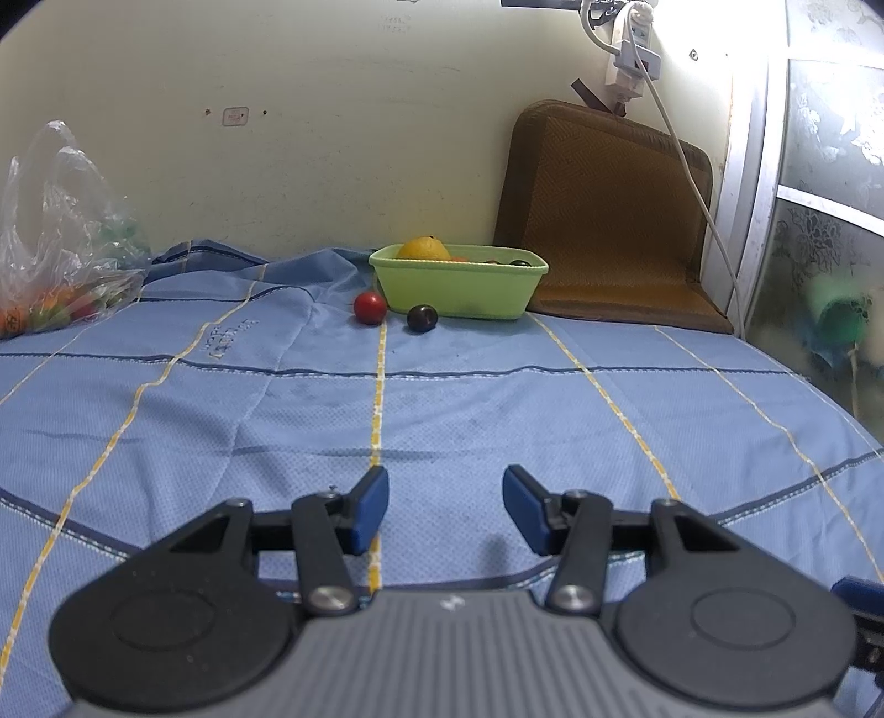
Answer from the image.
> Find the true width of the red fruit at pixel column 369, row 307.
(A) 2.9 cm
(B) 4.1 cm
A
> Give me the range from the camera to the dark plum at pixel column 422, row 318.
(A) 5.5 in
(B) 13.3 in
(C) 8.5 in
B
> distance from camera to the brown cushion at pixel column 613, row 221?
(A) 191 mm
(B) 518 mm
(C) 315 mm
B
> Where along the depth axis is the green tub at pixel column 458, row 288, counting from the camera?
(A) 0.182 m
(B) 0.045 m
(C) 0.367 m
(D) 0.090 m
C
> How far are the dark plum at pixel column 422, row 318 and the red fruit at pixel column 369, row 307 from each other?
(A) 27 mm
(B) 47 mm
B
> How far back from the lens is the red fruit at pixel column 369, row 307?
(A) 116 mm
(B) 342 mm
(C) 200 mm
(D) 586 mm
B
